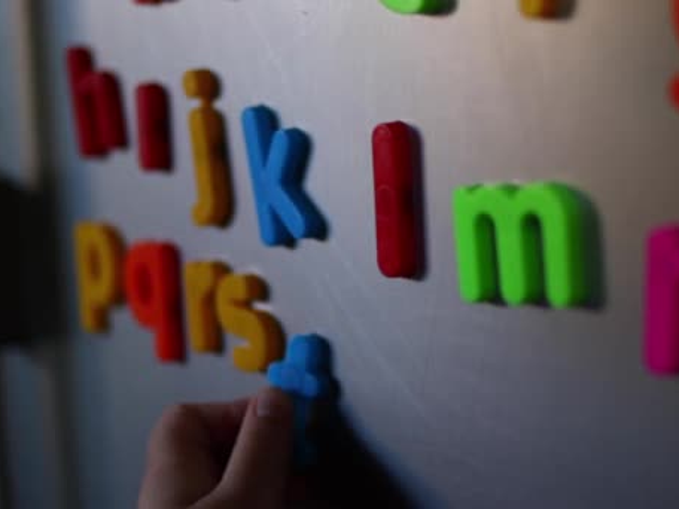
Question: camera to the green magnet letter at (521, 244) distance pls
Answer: 37.1 cm

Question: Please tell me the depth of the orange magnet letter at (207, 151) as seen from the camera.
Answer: 46.0 cm

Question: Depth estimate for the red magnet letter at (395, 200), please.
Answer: 40.1 cm

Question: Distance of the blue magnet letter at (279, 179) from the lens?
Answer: 43.3 cm

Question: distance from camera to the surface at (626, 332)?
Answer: 36.5 cm

